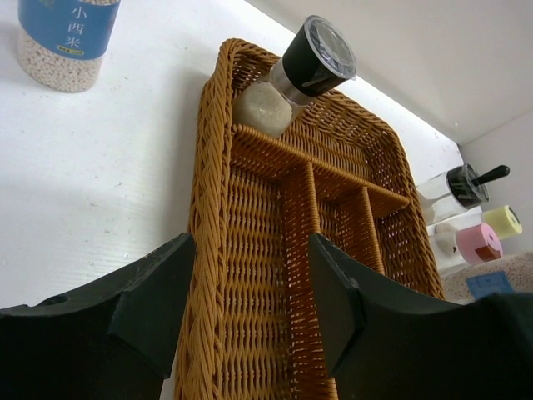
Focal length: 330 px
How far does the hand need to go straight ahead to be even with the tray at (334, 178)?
16 cm

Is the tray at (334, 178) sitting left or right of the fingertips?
right

